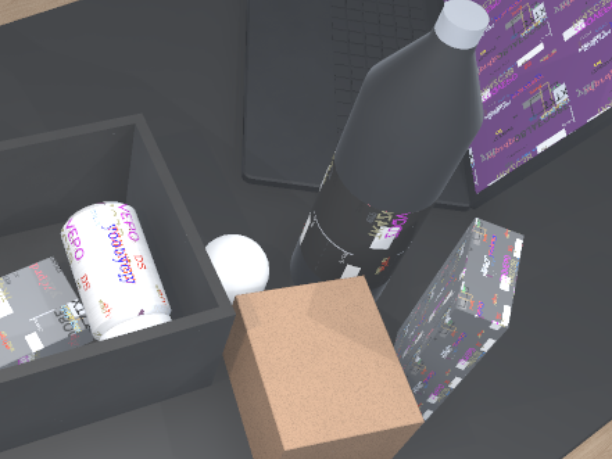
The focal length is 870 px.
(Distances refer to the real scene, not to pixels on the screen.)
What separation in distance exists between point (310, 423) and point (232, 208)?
0.264 meters

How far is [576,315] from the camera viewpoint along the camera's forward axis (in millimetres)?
853

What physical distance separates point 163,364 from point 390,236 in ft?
0.665

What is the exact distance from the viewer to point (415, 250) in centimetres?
85.2

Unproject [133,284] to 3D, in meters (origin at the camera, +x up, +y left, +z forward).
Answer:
(-0.043, 0.132, 0.660)

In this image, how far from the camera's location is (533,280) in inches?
34.05

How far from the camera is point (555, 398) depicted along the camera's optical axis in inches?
31.23

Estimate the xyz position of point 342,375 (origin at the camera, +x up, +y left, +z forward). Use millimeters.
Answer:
(-109, -27, 660)

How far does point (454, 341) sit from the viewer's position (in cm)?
63.3

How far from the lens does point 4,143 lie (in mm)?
662

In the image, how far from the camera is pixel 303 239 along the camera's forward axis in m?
0.764

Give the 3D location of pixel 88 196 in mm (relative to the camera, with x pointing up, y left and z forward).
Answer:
(30, 192, 756)

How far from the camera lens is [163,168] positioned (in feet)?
2.246

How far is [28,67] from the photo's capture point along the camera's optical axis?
2.861 feet
